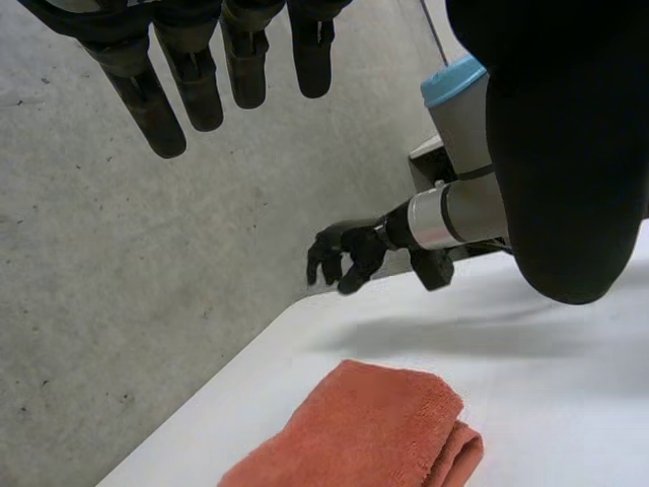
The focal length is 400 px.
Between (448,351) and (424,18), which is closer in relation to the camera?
(448,351)

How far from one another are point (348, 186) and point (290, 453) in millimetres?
1010

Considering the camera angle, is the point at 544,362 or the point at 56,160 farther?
the point at 56,160

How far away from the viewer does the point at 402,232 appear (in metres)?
0.42

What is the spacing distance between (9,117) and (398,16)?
1954mm

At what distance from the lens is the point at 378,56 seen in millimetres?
1732

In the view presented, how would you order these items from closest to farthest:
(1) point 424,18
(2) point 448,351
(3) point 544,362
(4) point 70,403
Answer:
1. (3) point 544,362
2. (2) point 448,351
3. (4) point 70,403
4. (1) point 424,18

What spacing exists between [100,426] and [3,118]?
494mm

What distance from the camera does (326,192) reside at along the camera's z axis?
1.20 metres

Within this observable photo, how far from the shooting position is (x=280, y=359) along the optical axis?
68.7 cm

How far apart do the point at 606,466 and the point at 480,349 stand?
0.19m

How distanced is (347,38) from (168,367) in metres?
1.38

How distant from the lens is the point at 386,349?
1.804 ft

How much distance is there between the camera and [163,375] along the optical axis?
0.70 m

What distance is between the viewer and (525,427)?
32.9cm

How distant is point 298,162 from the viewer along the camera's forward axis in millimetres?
1131

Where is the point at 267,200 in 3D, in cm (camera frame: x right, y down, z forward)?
(-14.6, -11.7, 99.8)

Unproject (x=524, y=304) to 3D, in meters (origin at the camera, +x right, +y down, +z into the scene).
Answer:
(0.250, 0.073, 0.497)

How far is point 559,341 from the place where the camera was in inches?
15.96

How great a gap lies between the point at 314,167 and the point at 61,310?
0.77 metres

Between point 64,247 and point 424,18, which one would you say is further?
point 424,18

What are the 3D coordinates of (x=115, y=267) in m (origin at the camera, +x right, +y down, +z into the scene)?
(-0.359, 0.035, 0.676)

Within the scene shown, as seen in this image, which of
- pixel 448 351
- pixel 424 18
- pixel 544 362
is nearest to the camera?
pixel 544 362
